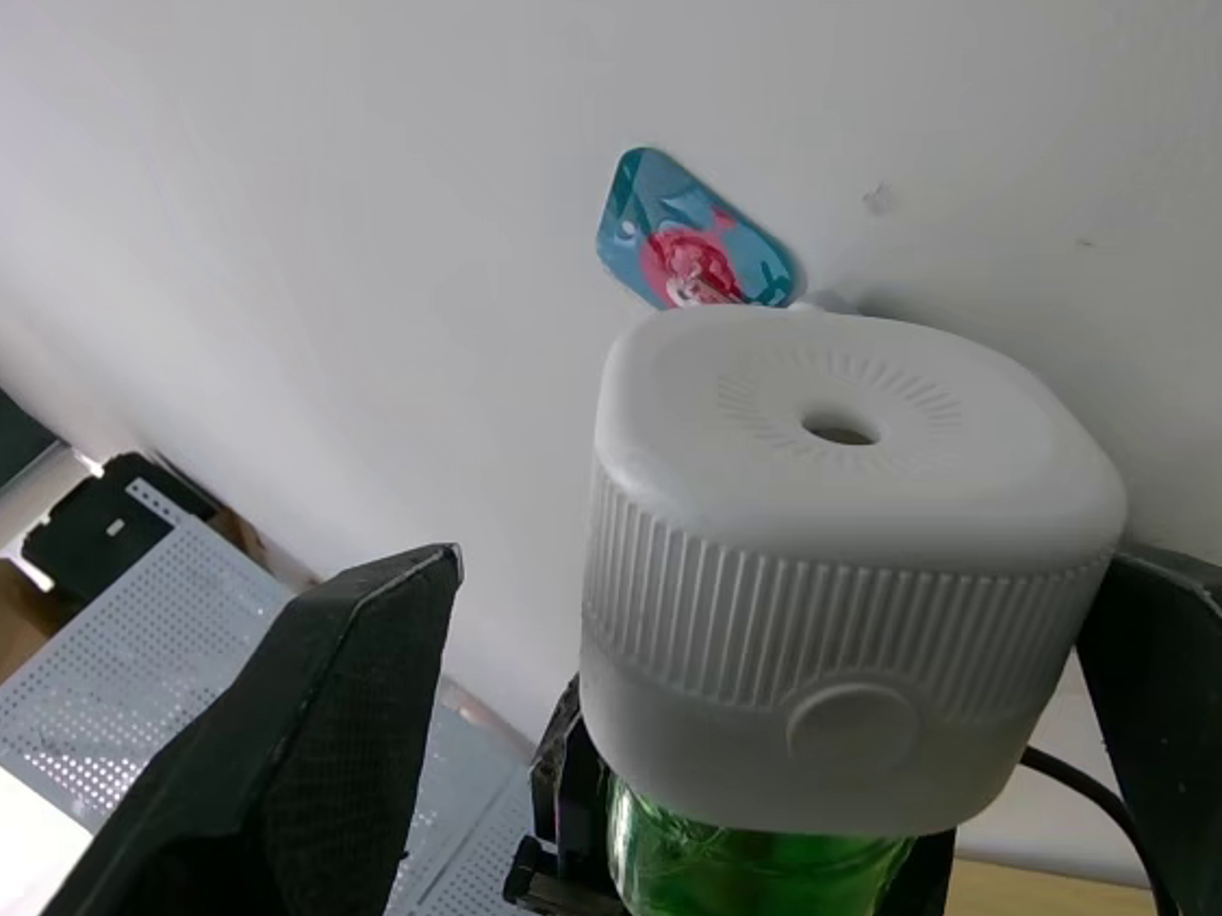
Operator: If someone accidentally deleted half the image and the white cap at [860, 524] vanished, which half went, left or right?
Robot: Right
Operator: If y grows downward from the top of the photo, does the white cap at [860, 524] have a smaller y than the green liquid bottle at [739, 904]?
Robot: Yes
Operator: Would the lens need a longer focus distance for the green liquid bottle at [739, 904] than for the white cap at [860, 524]?
Robot: Yes
